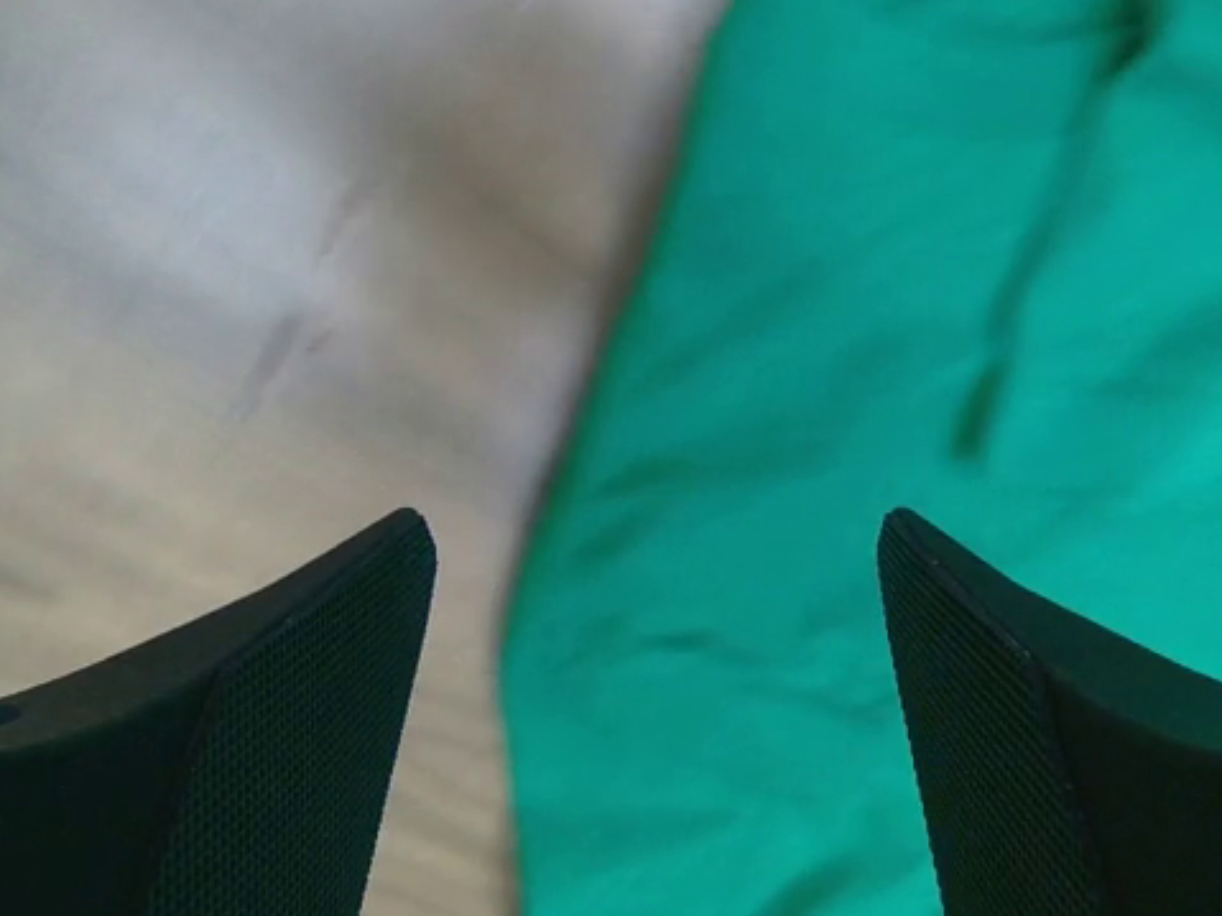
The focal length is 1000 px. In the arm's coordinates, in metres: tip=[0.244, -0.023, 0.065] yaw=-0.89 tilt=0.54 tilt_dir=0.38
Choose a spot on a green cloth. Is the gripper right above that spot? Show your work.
Green cloth: pixel (1077, 238)
Going straight down, the gripper lands at: (612, 393)
Offset right in the image ~ 0.094 m
Offset up in the image ~ 0.029 m
Image right, in the arm's axes = (cos(yaw), sin(yaw)) = (cos(-0.89), sin(-0.89)) = (0.629, -0.777)
Image up, in the arm's axes = (-sin(yaw), cos(yaw)) = (0.777, 0.629)
Move = offset right * image right + offset up * image up = 0.094 * (0.629, -0.777) + 0.029 * (0.777, 0.629) = (0.082, -0.055) m
New position = tip + move = (0.244, -0.023) + (0.082, -0.055) = (0.326, -0.078) m
Distance to move = sqrt(0.082**2 + (-0.055)**2) = 0.099 m
Lined up (within 0.02 m)? 0.099 >= 0.02, so no
